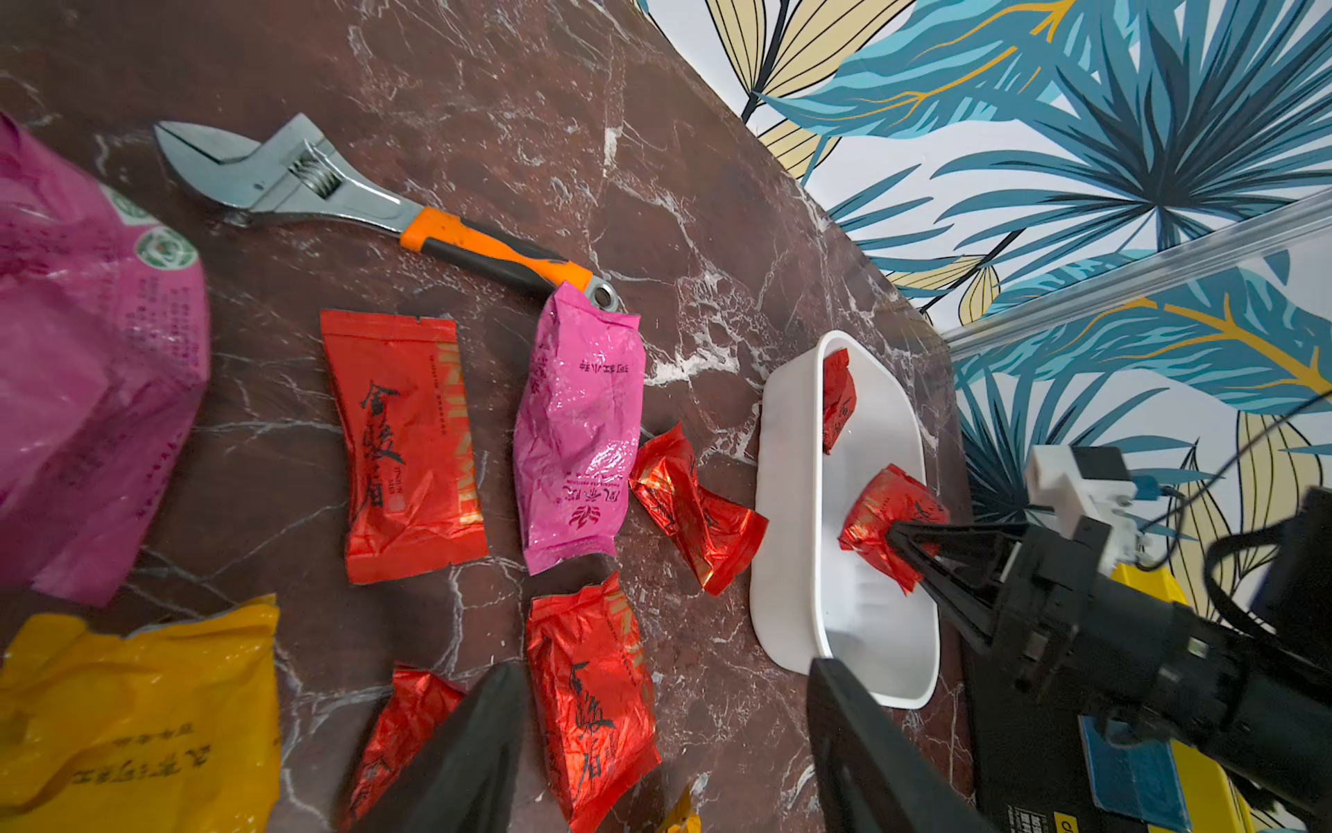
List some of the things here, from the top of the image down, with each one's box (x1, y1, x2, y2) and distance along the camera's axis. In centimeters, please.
adjustable wrench: [155, 115, 624, 312]; 19.8 cm
pink foil packet: [513, 284, 646, 575]; 22.7 cm
white plastic container: [751, 330, 939, 709]; 27.3 cm

